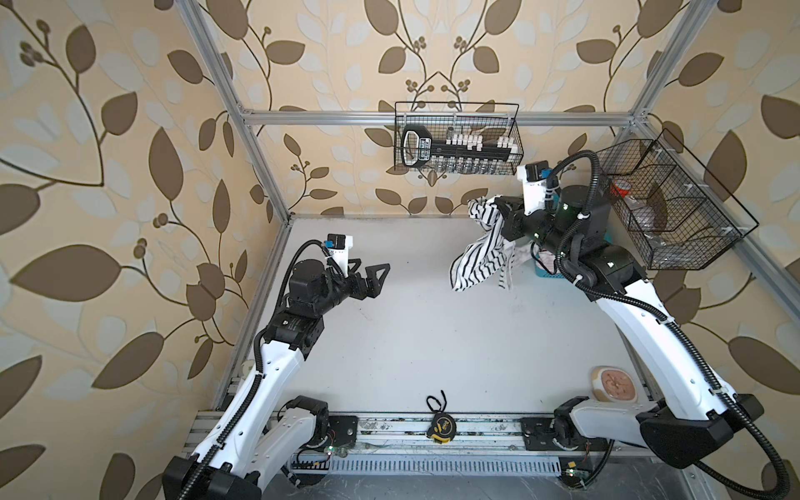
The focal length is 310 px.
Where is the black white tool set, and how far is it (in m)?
(457, 152), 0.850 m
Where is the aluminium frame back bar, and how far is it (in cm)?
(241, 118), 92.7 cm
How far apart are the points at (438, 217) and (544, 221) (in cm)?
73.0
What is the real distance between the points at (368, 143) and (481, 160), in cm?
38.0
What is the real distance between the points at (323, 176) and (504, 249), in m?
0.715
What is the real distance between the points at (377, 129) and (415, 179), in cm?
22.9
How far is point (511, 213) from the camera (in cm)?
55.8
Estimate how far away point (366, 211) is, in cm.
125.4
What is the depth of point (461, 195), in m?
1.195
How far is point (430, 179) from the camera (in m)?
1.132
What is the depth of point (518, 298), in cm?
100.3
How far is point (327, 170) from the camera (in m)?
1.099
